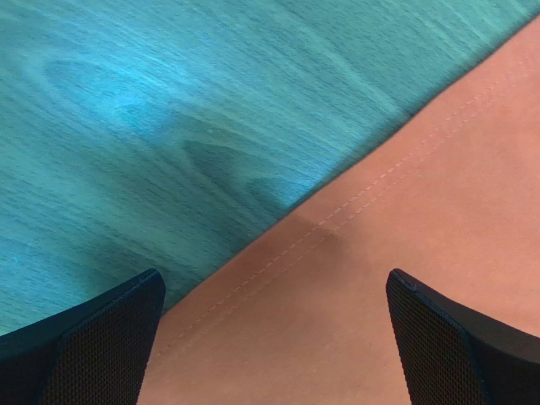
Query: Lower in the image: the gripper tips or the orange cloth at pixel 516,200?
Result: The gripper tips are lower in the image.
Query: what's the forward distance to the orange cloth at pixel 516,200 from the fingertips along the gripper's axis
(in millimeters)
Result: 53 mm from the fingertips.
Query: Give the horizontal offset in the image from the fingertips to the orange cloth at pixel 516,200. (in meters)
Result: Maybe 0.113 m to the right.
